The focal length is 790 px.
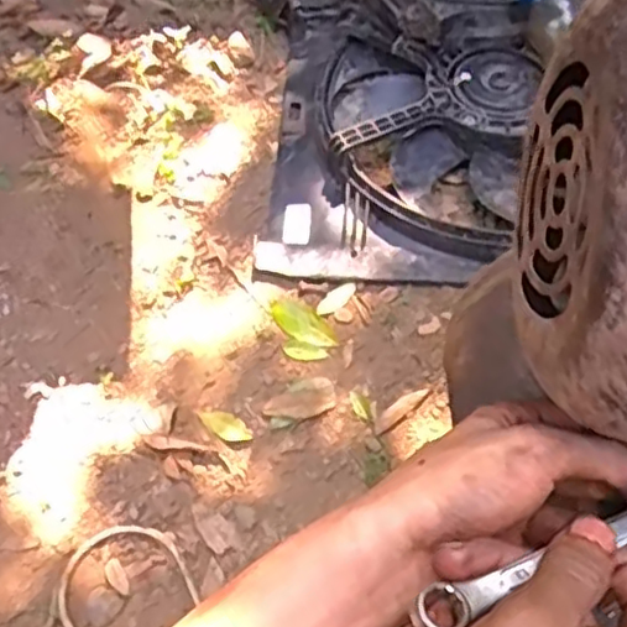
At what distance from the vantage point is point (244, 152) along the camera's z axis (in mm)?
929

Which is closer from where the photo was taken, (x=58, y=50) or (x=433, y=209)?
(x=433, y=209)

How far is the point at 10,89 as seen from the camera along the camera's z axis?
980mm

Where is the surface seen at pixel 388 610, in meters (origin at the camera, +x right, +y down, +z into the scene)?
(0.029, 0.116, 0.301)

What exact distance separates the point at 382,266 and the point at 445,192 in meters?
0.135

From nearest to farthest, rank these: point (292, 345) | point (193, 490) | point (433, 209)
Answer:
point (193, 490) < point (292, 345) < point (433, 209)

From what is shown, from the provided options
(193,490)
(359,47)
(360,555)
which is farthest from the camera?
(359,47)

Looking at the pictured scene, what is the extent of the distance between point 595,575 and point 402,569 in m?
0.076

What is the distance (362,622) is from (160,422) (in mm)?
450

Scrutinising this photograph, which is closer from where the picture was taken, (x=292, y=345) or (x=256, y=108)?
(x=292, y=345)

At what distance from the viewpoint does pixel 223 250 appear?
84.4 cm

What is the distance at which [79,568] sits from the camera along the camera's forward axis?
25.60 inches

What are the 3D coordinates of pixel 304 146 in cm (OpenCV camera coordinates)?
(-1.0, -18.7, 90.6)

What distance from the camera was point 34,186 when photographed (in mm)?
894

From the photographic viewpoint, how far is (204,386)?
2.467 ft

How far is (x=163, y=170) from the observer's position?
0.897 meters

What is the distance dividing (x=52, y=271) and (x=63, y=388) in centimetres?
14.5

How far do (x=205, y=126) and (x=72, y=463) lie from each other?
44.1cm

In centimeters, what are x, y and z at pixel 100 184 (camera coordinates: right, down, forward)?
(-23.9, -14.4, 90.4)

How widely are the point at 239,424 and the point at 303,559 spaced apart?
1.418 feet

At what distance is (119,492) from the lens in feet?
2.250

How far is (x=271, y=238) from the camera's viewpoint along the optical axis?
33.29 inches

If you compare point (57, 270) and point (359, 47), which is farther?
point (359, 47)
